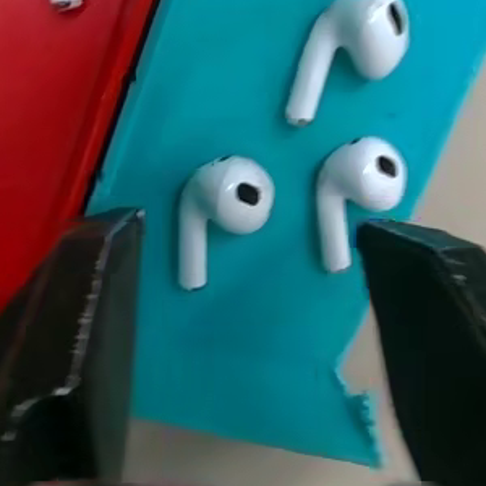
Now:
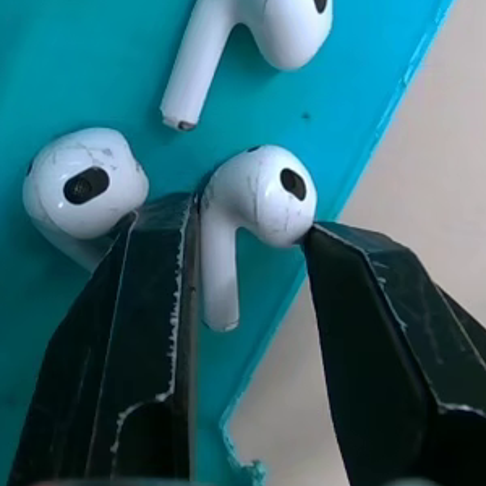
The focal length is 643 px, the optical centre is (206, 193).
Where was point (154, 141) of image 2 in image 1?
[281, 136]
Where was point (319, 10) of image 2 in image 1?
[398, 34]
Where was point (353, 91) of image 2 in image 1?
[428, 94]
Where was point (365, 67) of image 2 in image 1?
[435, 75]
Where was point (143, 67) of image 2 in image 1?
[272, 82]
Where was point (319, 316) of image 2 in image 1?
on the gripper
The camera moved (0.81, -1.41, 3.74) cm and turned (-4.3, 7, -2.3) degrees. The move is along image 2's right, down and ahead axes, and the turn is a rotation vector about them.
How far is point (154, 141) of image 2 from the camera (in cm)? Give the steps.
In image 1: (281, 136)
Lens distortion: small
Without the rotation = (281, 136) rotated by (4.3, -7, 2.3) degrees = (206, 89)
Disparity in x = 206 - 154 = 52 px
Pixels from centre = 206 - 206 = 0 px
Depth = (focal length * move right - pixels from centre * move ahead) / disparity = (643 * 0.81 - 0 * 3.74) / 52 = (520.83 - 0) / 52 = 520.83 / 52 = 10.0 cm
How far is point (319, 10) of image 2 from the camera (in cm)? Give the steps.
In image 1: (398, 34)
Lens distortion: small
Without the rotation = (398, 34) rotated by (4.3, -7, 2.3) degrees = (325, -7)
Disparity in y = -7 - 10 = -17 px
Pixels from centre = -7 - 193 = -200 px
Depth = (focal length * move down - pixels from centre * move ahead) / disparity = (643 * (-1.41) - (-200) * 3.74) / (-17) = (-906.63 - (-748)) / (-17) = -158.63 / (-17) = 9.3 cm
